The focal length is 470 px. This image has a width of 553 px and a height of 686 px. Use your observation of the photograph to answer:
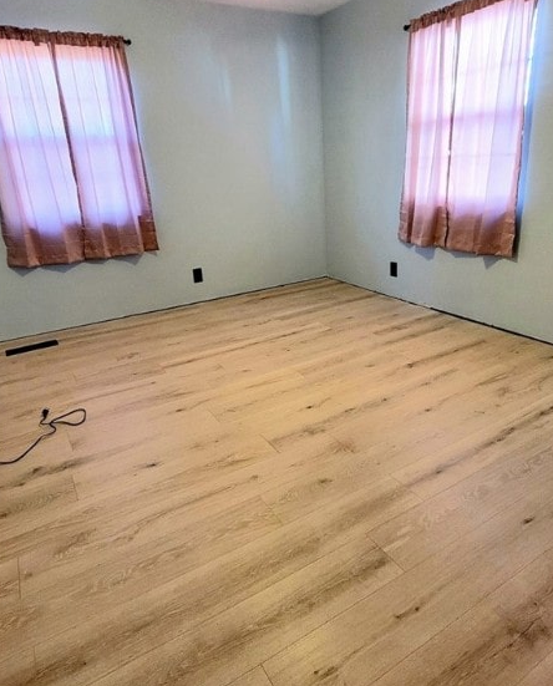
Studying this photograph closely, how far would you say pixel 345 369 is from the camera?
3.00 meters

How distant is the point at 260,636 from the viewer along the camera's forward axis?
132 centimetres

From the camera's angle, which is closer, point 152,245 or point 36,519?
point 36,519

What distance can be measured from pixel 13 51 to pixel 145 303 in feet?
6.49

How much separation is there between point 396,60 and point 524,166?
1523mm

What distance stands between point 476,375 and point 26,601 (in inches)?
95.7

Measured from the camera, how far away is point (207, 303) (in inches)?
182

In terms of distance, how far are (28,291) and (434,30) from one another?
3.62 meters

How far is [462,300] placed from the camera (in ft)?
12.1

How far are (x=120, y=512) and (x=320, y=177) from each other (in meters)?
4.05

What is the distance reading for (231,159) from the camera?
4467mm

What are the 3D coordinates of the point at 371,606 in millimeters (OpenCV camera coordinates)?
(287, 794, 1367)

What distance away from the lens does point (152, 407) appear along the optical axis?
8.89 feet

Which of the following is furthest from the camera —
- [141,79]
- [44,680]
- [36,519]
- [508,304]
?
[141,79]

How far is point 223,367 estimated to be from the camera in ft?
10.4

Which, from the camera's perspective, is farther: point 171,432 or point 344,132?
point 344,132

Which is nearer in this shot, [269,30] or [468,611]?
[468,611]

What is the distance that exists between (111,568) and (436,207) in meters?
3.28

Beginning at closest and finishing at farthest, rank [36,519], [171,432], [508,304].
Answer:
[36,519]
[171,432]
[508,304]

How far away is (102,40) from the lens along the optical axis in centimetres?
368

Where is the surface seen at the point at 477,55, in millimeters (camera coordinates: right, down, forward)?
(1324, -1879, 3083)

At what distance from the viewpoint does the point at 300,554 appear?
5.21 ft

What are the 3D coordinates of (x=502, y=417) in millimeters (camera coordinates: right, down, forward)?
(1143, 379, 2289)
